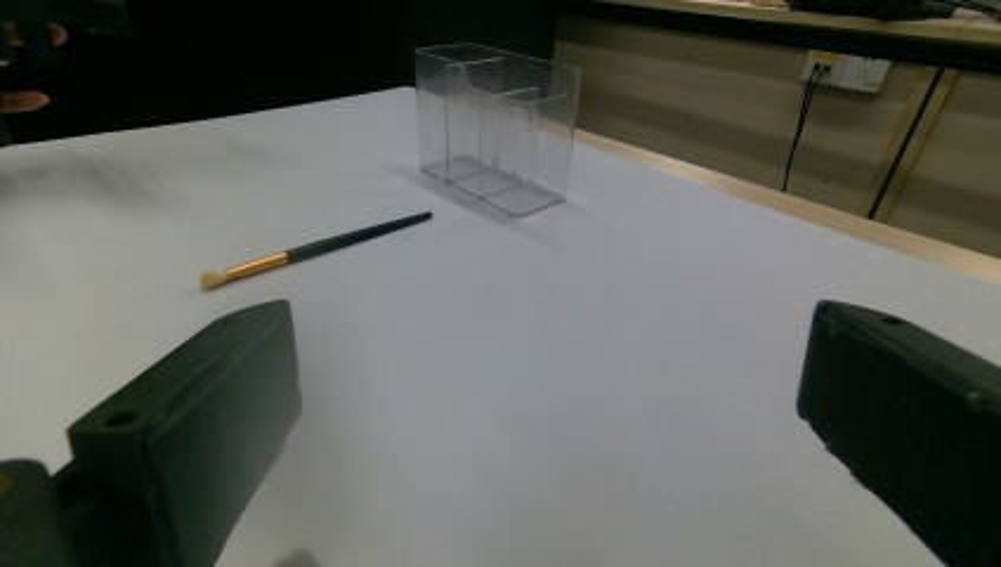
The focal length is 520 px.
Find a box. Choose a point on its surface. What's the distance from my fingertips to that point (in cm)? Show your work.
Where the fingertips would meet: pixel (540, 312), depth ≈ 11.2 cm
Box: pixel (496, 126), depth ≈ 35.9 cm
Forward = object depth − fingertip depth = 35.9 − 11.2 = 24.7 cm
Right of the fingertips ≈ -1.1 cm
Down from the fingertips ≈ -11.6 cm
Total distance = √(forward² + right² + down²) = √(24.7² + (-1.1)² + (-11.6)²) = 27.3 cm
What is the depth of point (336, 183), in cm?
42.3
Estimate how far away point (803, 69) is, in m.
1.253
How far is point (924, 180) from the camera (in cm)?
122.3
